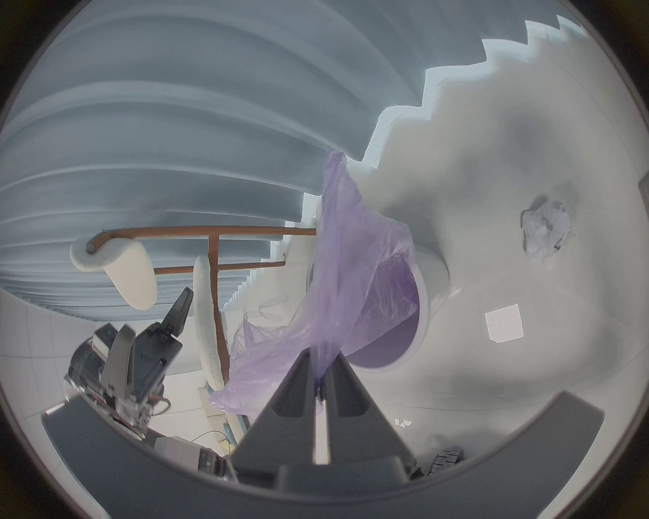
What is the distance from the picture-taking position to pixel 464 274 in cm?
31.3

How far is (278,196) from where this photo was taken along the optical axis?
63.7 cm

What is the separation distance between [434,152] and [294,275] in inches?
28.51

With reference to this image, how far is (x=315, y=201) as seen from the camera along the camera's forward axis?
0.699 metres

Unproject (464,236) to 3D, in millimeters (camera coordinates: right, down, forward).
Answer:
(300, -52, 311)

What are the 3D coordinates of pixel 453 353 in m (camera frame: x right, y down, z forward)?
(0.301, 0.216, 0.320)

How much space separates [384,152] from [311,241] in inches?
17.19

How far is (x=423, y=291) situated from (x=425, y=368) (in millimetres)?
341

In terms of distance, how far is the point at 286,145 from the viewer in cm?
44.9

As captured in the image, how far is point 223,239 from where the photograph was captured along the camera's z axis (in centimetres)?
72.6

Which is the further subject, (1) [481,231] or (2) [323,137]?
(2) [323,137]

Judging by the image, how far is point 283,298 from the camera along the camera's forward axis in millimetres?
924

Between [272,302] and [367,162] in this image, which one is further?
[272,302]

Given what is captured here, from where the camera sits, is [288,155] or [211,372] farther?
[288,155]

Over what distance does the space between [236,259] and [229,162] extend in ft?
1.918

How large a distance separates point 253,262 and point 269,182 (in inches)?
23.32

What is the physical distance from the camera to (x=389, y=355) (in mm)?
221

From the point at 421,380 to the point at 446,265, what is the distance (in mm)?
311

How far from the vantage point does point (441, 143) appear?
32.4 cm

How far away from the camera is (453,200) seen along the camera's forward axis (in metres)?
0.324

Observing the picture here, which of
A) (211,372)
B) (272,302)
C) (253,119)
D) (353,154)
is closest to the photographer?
(211,372)

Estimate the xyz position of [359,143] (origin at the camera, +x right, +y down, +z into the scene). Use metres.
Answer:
(0.099, -0.327, 0.432)

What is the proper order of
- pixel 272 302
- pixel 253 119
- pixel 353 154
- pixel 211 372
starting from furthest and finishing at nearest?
pixel 272 302 → pixel 353 154 → pixel 253 119 → pixel 211 372
